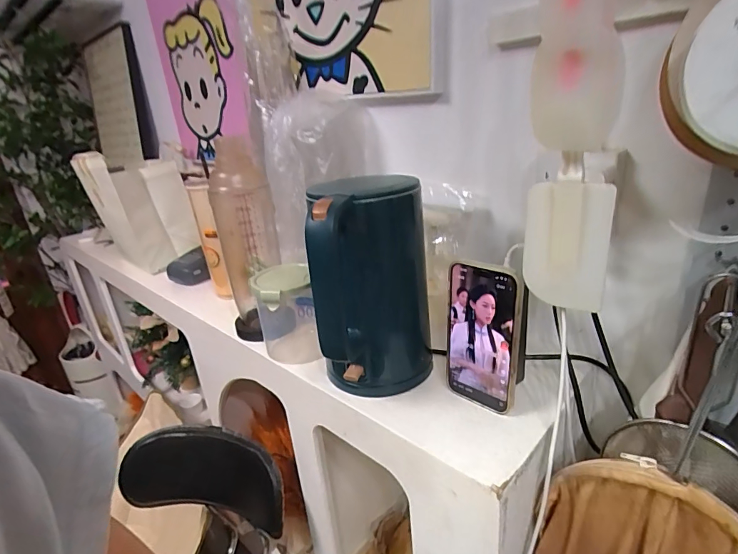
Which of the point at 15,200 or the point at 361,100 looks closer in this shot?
the point at 361,100

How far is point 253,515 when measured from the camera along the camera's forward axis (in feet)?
2.408

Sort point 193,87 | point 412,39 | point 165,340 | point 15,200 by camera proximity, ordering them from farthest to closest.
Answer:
point 15,200
point 165,340
point 193,87
point 412,39

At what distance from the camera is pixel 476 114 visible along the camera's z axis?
559 mm

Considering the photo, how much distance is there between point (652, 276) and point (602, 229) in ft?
0.591

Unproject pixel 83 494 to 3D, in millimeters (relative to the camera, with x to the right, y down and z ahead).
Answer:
(-135, 103, 197)

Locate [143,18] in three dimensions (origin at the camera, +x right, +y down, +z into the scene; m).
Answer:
(-0.602, -0.690, 1.112)

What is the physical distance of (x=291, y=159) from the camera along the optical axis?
0.658 metres

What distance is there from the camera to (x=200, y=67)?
950 millimetres

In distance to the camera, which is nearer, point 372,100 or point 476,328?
point 476,328

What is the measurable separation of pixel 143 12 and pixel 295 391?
1.115 m

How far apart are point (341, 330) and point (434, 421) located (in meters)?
0.141

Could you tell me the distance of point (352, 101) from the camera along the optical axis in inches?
25.27

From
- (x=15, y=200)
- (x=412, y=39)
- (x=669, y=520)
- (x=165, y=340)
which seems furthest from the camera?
(x=15, y=200)

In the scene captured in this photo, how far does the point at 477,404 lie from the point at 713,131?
324 millimetres

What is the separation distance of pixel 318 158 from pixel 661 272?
0.457 meters

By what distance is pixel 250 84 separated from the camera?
0.657 metres

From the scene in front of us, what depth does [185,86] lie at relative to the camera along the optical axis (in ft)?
3.353

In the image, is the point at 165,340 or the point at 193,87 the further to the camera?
the point at 165,340

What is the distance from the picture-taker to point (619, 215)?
0.457 meters

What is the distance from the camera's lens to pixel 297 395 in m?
0.579

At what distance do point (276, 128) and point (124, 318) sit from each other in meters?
0.982

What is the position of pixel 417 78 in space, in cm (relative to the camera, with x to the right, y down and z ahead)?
(7.9, -32.2, 67.8)
